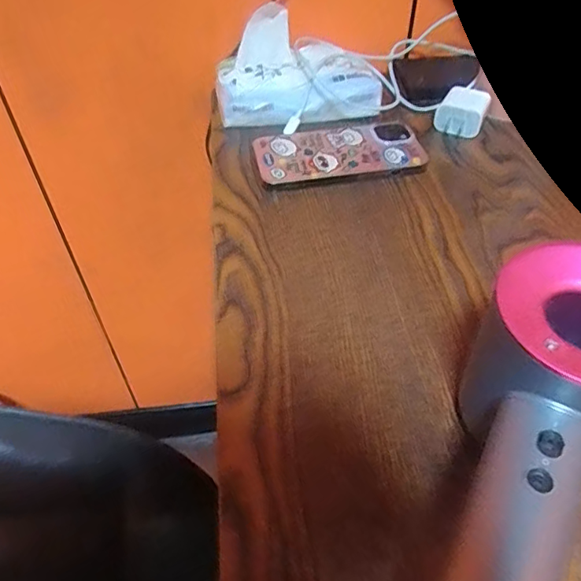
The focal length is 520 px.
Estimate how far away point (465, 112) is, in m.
0.468
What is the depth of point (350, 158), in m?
0.444
